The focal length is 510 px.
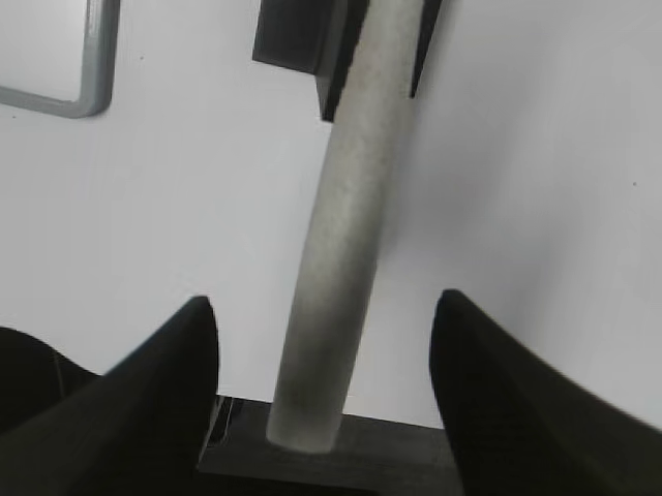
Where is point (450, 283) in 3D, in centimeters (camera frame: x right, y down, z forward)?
(6.6, 3.1, 28.6)

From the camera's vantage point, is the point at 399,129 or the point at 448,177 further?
the point at 448,177

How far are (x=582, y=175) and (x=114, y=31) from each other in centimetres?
23.6

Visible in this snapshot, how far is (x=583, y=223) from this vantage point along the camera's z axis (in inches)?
10.86

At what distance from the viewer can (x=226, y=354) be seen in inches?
11.66

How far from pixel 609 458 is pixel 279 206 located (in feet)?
0.698

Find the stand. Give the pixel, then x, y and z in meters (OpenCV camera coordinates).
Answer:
(301, 31), at (-0.014, -0.088, 0.226)

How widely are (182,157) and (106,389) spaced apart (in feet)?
0.600

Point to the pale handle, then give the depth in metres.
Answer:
[347, 228], 0.111 metres

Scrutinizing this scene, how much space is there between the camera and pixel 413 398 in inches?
12.51

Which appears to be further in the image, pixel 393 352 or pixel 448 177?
pixel 393 352

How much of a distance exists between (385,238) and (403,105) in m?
0.165

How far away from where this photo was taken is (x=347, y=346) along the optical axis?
0.121 metres

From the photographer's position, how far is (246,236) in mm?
267

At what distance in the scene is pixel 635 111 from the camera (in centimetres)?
25.2

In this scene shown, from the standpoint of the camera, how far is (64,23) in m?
0.216

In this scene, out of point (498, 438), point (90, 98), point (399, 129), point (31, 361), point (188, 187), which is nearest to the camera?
point (498, 438)

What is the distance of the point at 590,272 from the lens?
0.289 m

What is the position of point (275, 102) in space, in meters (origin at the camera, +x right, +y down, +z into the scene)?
(-0.027, -0.060, 0.240)
